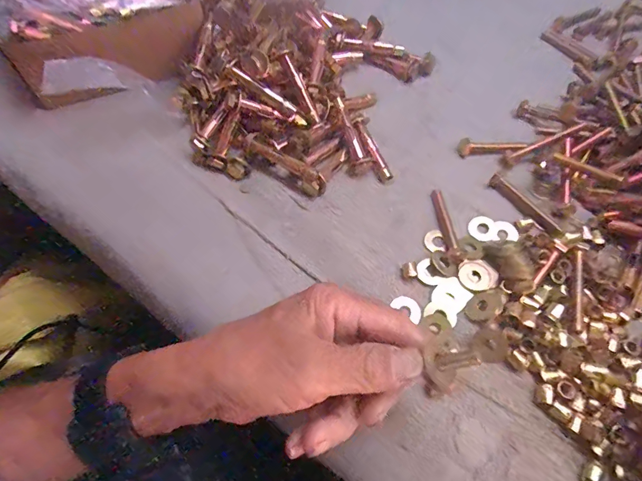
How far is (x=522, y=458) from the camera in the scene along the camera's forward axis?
221 mm

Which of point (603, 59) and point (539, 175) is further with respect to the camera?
point (603, 59)

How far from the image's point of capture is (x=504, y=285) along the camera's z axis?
0.267 metres

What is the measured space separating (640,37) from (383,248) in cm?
34.4

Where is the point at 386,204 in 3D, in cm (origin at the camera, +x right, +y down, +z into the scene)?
(5.0, -2.8, 31.1)

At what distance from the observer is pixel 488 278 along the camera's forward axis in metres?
0.272

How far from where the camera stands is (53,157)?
1.119ft

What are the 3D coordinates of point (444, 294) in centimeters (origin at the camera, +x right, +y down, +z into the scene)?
(8.3, 3.6, 26.8)

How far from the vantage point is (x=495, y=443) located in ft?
0.735

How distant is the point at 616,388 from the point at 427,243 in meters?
0.137

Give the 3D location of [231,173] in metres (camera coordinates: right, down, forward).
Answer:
(-0.069, -0.051, 0.310)

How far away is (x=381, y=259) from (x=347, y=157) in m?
0.089

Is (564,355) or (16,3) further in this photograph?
(16,3)

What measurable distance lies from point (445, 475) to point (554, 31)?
16.39 inches

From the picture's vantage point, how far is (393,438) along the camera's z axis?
22.7 centimetres

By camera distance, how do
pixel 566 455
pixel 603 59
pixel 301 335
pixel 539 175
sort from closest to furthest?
pixel 301 335 → pixel 566 455 → pixel 539 175 → pixel 603 59

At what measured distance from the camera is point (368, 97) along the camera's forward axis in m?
0.348

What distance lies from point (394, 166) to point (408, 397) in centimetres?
17.7

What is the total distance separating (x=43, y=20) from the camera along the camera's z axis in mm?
288

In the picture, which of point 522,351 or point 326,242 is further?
point 326,242

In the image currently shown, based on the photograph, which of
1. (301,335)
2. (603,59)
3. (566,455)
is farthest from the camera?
(603,59)

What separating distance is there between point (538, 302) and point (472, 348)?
52 millimetres

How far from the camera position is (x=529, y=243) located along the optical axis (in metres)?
0.284
